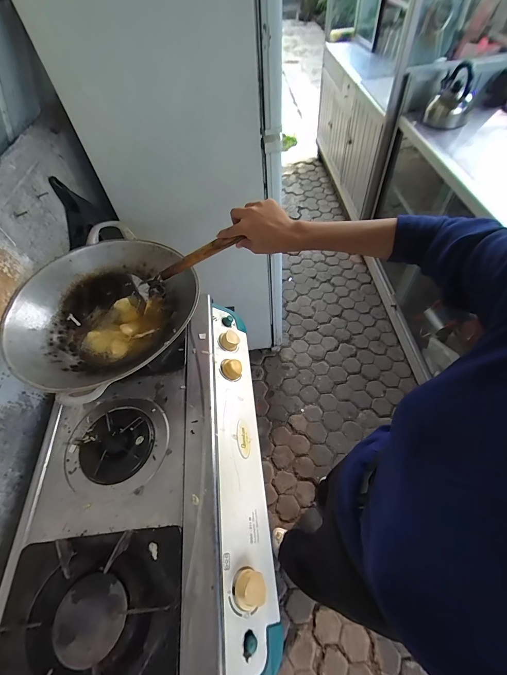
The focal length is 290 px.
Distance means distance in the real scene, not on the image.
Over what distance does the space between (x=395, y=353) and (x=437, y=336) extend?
0.832ft

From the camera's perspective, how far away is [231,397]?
66.4 centimetres

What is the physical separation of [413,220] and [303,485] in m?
1.184

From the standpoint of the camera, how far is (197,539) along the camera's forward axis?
46.4cm

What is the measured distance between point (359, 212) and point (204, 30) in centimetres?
175.2

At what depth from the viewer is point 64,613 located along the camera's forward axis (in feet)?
1.357

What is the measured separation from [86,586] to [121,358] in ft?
1.205

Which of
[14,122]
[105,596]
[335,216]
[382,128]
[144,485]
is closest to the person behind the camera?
[105,596]

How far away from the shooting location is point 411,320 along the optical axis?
1.719 metres

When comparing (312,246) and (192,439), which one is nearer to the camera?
(312,246)

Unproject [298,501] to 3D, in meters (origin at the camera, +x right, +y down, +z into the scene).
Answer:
(0.192, 0.699, 1.242)

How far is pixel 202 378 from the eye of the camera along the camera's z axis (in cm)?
63.1

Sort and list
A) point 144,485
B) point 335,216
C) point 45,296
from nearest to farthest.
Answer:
point 144,485, point 45,296, point 335,216

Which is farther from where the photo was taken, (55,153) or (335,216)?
(335,216)

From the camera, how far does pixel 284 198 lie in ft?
8.219

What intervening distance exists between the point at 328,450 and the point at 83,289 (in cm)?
119.4

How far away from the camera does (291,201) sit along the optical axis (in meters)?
2.530

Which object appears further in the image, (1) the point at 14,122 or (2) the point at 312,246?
(1) the point at 14,122

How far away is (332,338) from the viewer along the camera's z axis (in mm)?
1722

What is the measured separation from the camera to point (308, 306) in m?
1.874

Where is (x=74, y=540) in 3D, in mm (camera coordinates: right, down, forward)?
(-290, 330, 475)

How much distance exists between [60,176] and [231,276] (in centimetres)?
67.8

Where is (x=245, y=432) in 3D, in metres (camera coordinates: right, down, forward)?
(-0.017, 0.207, 0.634)
